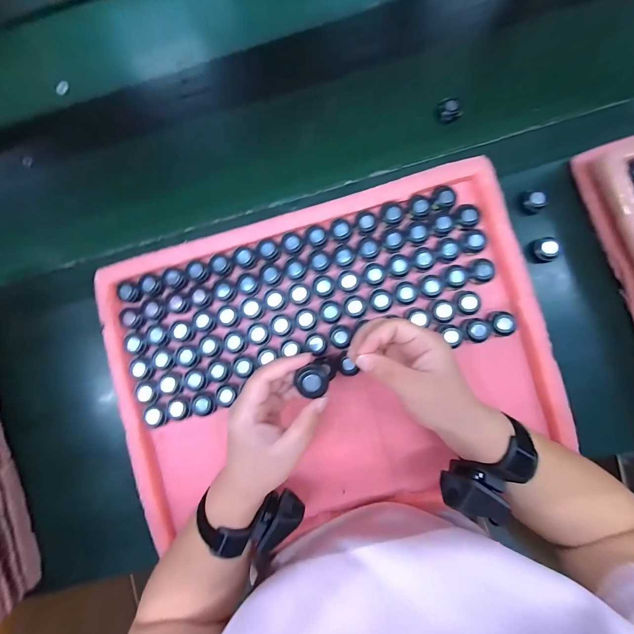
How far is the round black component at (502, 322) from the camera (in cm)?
32.2
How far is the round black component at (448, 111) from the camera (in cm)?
36.6
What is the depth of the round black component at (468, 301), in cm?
32.5
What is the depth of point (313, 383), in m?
0.23
